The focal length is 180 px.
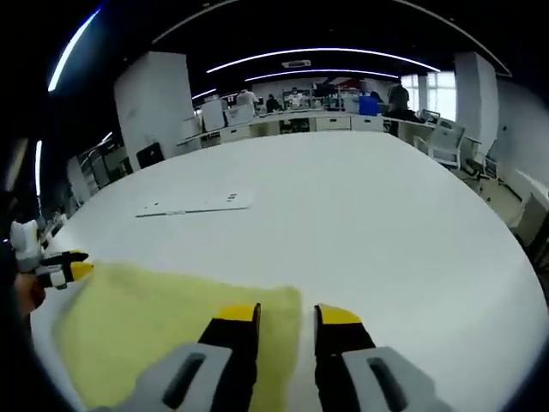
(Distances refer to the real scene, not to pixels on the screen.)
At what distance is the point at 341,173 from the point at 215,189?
244mm

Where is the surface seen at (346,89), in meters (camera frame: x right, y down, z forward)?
(1.987, -4.191, 4.424)

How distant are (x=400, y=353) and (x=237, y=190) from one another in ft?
1.040

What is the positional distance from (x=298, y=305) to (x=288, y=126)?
16.348ft

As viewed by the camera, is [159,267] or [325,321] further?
[159,267]

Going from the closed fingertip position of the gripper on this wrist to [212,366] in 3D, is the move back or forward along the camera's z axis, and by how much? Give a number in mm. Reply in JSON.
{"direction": "back", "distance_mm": 81}

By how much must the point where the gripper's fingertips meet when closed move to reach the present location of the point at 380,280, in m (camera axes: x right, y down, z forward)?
(0.070, -0.005, 0.004)

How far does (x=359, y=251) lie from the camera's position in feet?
0.533

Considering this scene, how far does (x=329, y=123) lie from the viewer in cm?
177.2

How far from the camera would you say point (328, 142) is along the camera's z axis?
52.9 cm

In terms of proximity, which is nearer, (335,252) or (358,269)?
(358,269)

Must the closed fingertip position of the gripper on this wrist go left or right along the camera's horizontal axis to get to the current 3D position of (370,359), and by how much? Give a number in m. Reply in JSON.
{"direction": "right", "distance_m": 0.023}

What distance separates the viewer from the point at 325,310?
95 mm

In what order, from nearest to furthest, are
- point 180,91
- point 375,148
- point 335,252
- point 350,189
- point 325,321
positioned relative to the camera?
point 325,321 < point 335,252 < point 350,189 < point 375,148 < point 180,91

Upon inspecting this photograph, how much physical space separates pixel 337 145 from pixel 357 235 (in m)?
0.404

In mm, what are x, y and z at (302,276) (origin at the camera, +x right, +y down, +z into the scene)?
(16, 48, 150)

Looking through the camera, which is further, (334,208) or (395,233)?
(334,208)

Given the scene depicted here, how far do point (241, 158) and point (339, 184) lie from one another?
0.335 m

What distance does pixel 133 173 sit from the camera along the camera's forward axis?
88.4cm

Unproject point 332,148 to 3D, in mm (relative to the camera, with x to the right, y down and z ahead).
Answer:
(137, -206, 471)

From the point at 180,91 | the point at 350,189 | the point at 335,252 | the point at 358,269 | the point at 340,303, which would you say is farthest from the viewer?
the point at 180,91

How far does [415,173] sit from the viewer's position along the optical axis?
290mm

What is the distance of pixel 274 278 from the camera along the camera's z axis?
0.152m

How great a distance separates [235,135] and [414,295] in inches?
89.04

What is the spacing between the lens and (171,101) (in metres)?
2.063

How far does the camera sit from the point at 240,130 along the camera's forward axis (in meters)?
1.925

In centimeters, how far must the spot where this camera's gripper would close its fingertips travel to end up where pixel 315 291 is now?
1.6
